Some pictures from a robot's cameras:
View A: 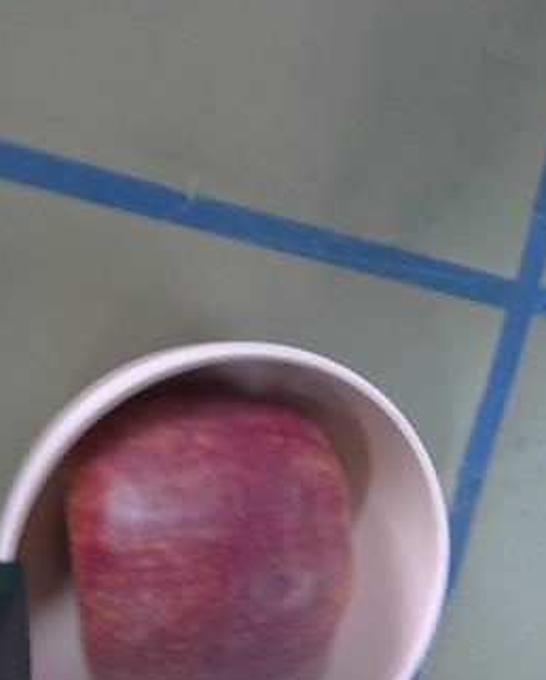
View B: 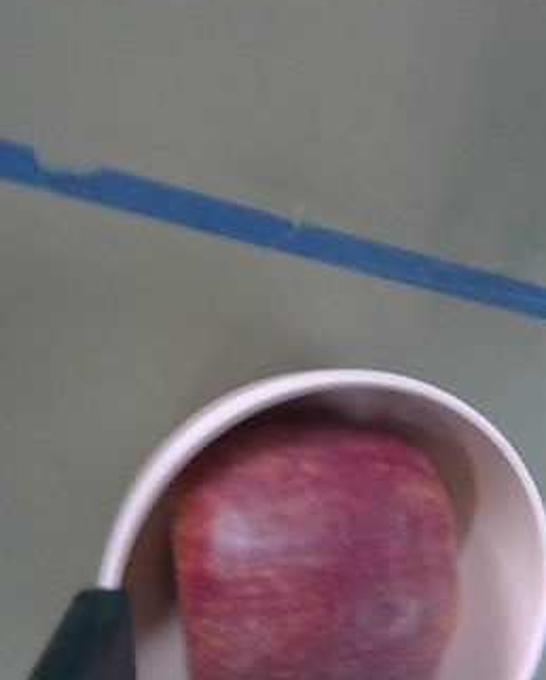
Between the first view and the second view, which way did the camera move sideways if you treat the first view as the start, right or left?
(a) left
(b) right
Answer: (a) left
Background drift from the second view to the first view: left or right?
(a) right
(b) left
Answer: (b) left
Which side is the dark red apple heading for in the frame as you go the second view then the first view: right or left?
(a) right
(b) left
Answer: (b) left
